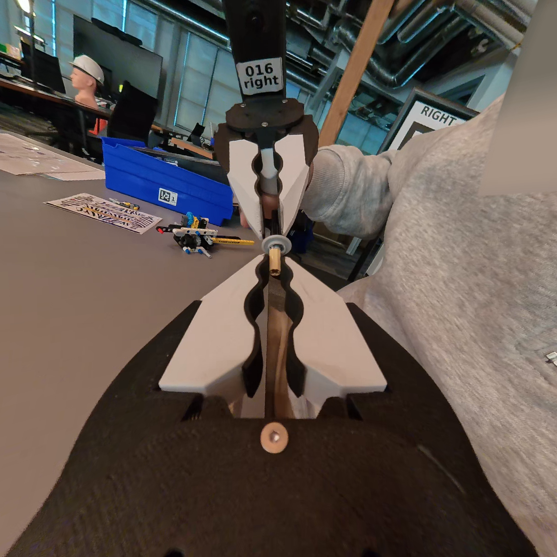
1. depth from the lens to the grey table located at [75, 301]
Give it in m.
About 0.230 metres from the camera.
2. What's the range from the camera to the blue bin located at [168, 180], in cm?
52.7 centimetres from the camera.
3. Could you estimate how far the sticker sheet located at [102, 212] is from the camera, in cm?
It's roughly 42.1 centimetres from the lens.
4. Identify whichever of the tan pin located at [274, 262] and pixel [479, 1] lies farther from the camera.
Pixel [479, 1] is farther.
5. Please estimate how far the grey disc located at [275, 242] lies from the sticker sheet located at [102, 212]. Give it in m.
It comes to 0.428 metres.
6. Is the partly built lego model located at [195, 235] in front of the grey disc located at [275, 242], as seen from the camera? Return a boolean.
False
